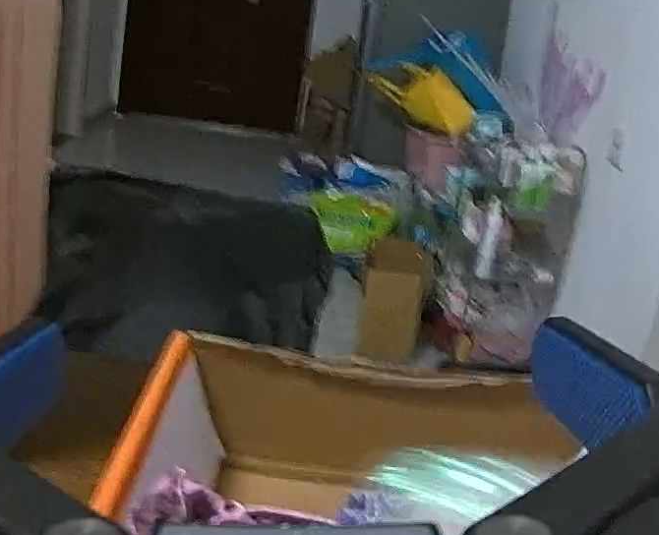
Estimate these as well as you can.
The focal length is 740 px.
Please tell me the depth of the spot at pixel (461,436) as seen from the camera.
roughly 33.7 cm
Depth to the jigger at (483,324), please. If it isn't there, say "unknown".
unknown
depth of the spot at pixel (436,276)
roughly 218.9 cm
